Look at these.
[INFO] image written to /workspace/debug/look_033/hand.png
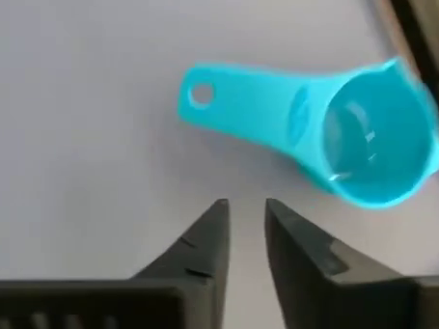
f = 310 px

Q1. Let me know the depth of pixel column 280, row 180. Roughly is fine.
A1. 19cm

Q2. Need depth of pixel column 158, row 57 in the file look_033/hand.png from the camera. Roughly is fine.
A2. 16cm

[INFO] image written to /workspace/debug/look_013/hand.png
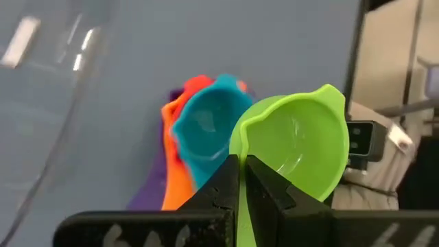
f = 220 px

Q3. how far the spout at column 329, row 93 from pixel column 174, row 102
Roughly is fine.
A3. 11cm

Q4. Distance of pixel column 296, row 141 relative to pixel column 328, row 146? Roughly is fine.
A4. 2cm

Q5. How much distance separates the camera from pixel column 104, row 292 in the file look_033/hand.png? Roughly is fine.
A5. 3cm

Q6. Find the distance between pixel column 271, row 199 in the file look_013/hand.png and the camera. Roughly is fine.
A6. 6cm

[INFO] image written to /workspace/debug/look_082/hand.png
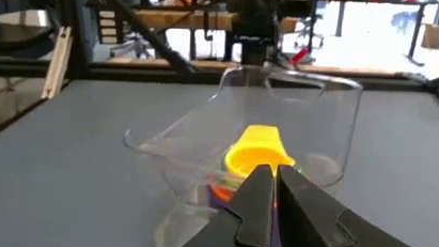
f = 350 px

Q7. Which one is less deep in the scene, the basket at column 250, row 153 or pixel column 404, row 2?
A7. The basket at column 250, row 153

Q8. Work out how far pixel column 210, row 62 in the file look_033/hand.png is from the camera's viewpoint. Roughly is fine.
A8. 17cm

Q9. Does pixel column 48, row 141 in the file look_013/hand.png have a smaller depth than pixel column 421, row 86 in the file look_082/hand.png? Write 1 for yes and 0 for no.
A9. 1

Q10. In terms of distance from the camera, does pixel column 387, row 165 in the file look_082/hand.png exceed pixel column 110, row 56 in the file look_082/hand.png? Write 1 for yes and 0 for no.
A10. 0

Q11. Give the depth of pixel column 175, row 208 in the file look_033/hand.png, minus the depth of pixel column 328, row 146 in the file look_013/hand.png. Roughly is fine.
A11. 4cm

